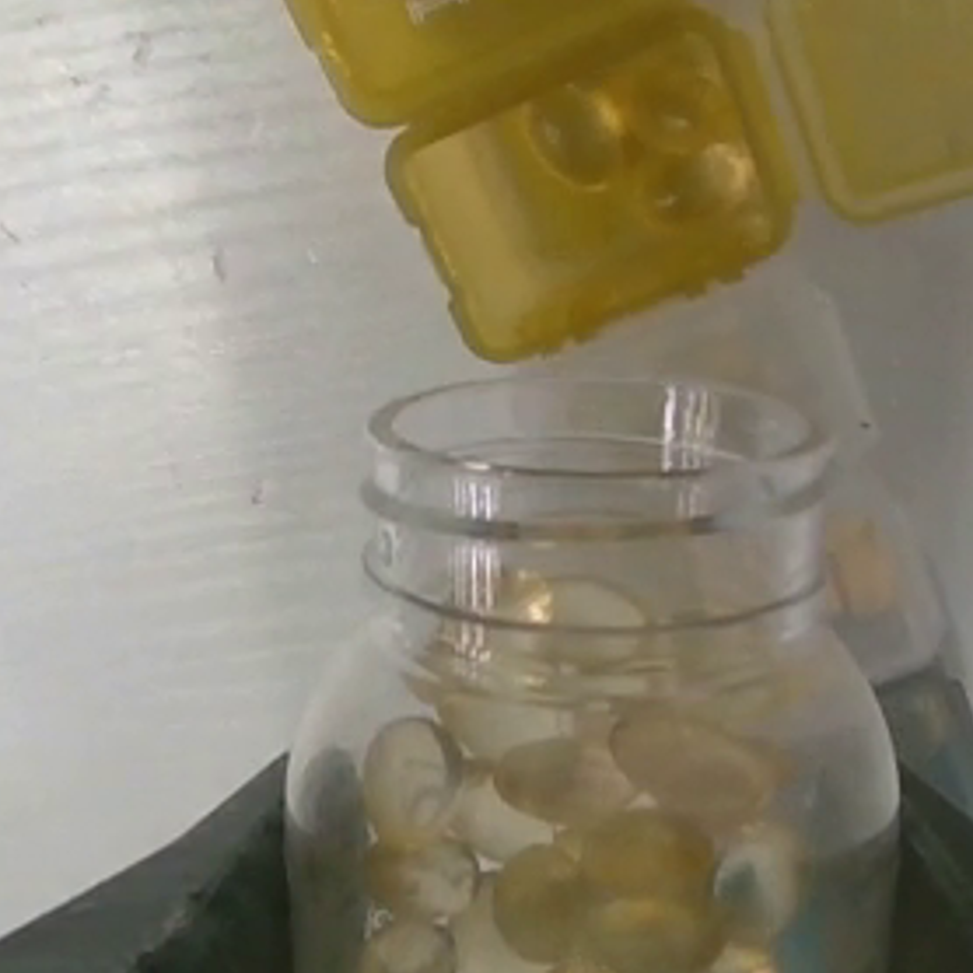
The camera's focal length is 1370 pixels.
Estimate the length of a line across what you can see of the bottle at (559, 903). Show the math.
Real size ≈ 4.8 cm
Endpoints: (292, 903), (890, 903)
Apparent size = 890 - 292 = 598 px
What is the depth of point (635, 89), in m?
0.143
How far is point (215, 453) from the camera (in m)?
0.187
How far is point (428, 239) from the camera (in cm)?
15.1
